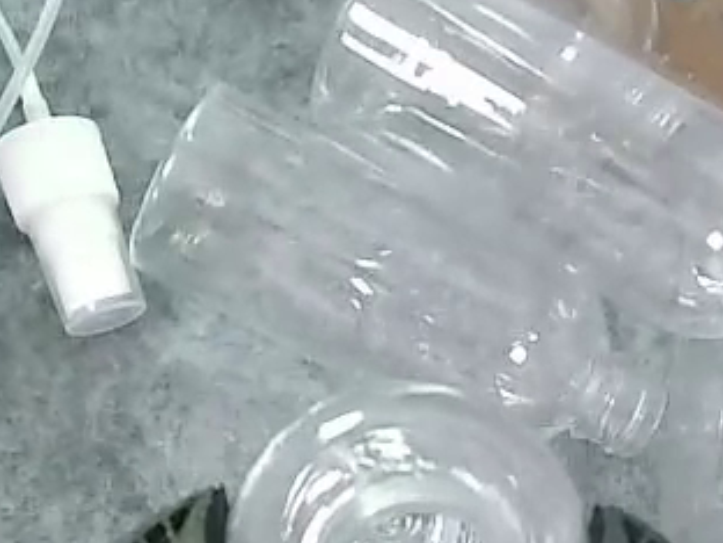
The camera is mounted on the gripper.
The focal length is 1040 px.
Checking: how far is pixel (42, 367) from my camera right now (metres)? 0.225m
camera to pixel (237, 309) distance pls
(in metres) 0.233m
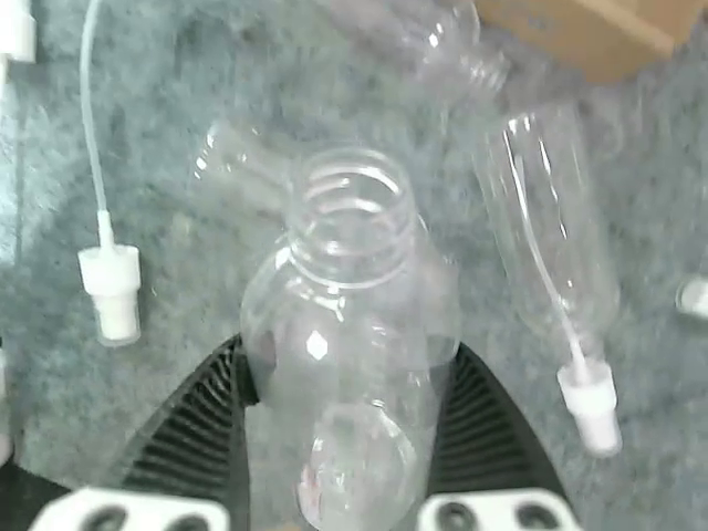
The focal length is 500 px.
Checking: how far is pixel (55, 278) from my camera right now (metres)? 0.228m
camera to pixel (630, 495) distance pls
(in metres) 0.252m
